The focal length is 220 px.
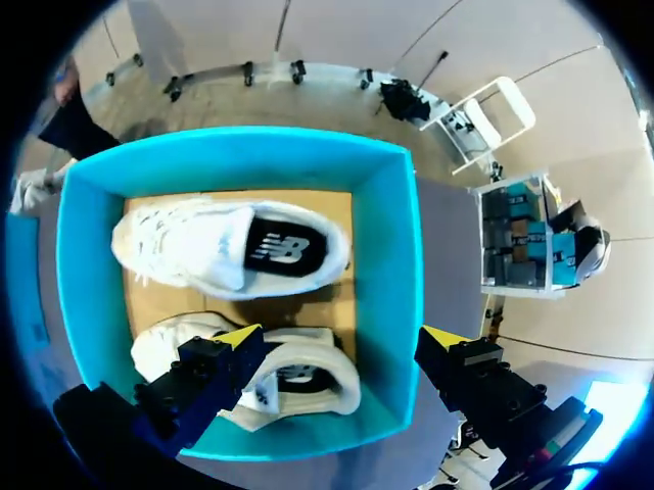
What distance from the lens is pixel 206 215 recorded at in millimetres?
153

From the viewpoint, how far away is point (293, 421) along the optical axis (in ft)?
0.62

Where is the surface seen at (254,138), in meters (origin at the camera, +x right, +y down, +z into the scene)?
(-0.068, -0.088, 0.142)

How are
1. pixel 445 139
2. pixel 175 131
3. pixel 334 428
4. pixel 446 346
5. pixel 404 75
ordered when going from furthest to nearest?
pixel 445 139 > pixel 404 75 > pixel 175 131 > pixel 334 428 > pixel 446 346

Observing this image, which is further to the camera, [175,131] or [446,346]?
[175,131]

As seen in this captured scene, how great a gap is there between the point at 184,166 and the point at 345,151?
0.16 metres

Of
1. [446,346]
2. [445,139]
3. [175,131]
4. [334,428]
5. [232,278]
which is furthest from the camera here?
[445,139]

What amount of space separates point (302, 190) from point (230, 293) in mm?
176

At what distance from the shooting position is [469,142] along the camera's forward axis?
1.62 metres

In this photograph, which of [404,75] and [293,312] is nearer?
[293,312]

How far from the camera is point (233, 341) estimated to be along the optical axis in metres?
0.08

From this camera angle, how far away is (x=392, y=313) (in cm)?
21.3

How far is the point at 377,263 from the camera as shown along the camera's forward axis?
24.2cm

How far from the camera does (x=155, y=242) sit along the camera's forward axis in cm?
14.9

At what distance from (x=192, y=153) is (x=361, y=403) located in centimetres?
33.5

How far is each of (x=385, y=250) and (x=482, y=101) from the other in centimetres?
202.3

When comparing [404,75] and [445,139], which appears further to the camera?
[445,139]

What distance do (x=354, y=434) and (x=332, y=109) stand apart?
4.773 ft

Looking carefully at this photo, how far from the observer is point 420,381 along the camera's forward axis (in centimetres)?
34.5

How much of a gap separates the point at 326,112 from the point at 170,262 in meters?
1.30

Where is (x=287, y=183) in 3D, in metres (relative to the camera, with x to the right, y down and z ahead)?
(-0.066, -0.084, 0.251)

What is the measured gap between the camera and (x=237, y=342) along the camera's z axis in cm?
8.0

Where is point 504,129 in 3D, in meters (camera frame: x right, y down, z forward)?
(1.436, -1.076, 1.257)
